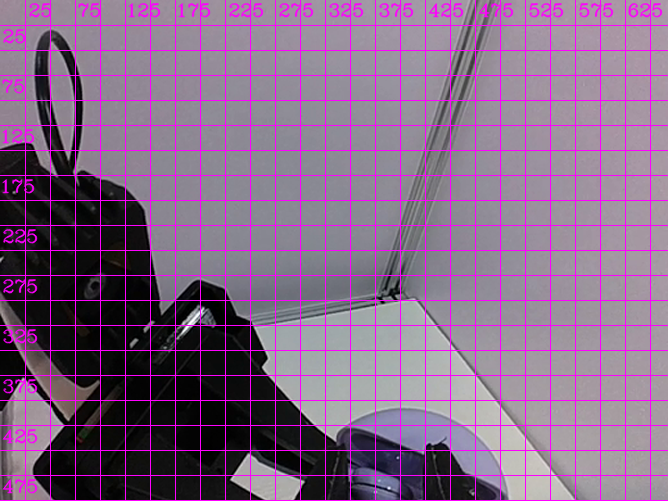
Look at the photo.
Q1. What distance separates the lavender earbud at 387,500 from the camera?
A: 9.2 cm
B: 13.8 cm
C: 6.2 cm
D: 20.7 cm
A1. A

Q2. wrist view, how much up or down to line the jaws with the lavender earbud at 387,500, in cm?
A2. Down 0.9 cm

